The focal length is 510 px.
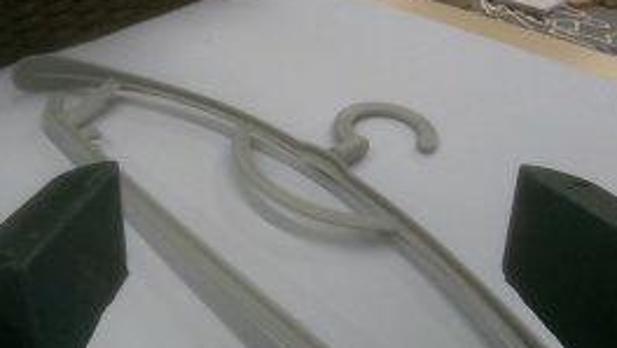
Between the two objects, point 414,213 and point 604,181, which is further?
point 604,181

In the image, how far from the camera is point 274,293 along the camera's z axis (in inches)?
9.03

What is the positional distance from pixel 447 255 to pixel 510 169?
0.323 feet

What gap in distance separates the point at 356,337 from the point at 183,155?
0.150 metres

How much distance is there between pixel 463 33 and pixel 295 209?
279 mm

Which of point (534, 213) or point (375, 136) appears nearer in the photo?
point (534, 213)

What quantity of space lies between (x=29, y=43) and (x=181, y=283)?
0.868 feet

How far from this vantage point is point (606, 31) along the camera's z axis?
2088 mm

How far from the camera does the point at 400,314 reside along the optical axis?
22.6 centimetres

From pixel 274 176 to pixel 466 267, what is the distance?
0.372 ft

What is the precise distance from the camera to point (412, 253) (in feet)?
0.828

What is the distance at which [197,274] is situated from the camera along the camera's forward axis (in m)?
0.234

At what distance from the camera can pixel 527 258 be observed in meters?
0.098

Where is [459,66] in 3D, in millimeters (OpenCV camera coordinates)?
(117, -84, 404)

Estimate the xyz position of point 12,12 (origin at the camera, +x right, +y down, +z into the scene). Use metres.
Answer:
(-0.220, -0.120, 0.356)

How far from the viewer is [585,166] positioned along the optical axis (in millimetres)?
313

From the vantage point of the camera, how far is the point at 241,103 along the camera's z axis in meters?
0.348

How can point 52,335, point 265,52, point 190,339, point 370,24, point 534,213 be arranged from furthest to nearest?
point 370,24 > point 265,52 > point 190,339 > point 534,213 > point 52,335

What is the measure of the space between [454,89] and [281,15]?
182 mm

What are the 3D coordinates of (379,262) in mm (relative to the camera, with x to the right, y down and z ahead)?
(33, 42, 247)

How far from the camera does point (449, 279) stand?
0.234m

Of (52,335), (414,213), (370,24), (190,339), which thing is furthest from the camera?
(370,24)

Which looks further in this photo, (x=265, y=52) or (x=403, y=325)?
(x=265, y=52)
